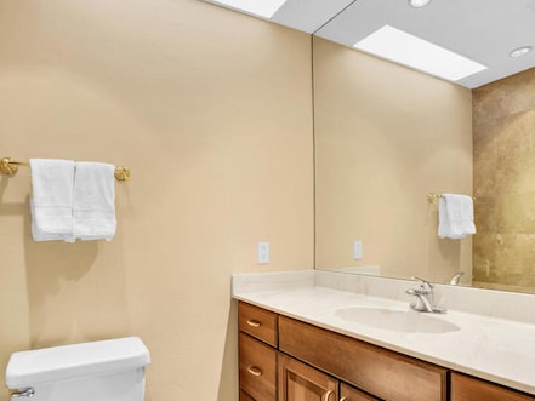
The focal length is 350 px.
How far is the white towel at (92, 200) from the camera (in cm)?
143.3
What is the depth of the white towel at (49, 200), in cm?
136.2
